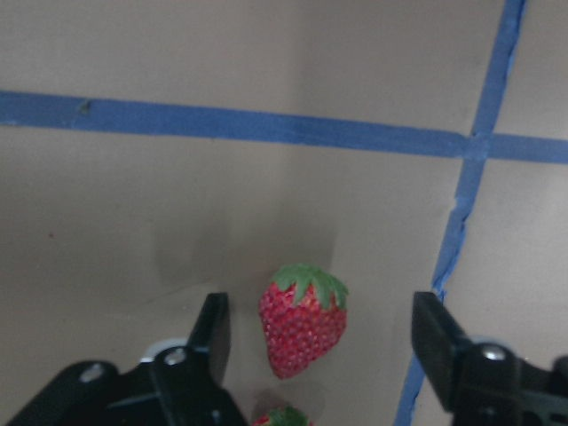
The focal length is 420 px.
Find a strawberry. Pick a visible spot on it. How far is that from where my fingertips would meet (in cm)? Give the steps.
Where the fingertips would meet: at (321, 312), depth ≈ 15.9 cm
Strawberry: at (303, 311), depth ≈ 13.4 cm
Forward = object depth - fingertip depth = 13.4 - 15.9 = -2.5 cm
Right of the fingertips ≈ -0.8 cm
Down from the fingertips ≈ -0.7 cm
Straight-line distance = sqrt(forward^2 + right^2 + down^2) = sqrt((-2.5)^2 + (-0.8)^2 + (-0.7)^2) = 2.7 cm
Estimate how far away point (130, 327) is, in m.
0.152
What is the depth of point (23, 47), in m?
0.115
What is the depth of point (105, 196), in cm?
13.4
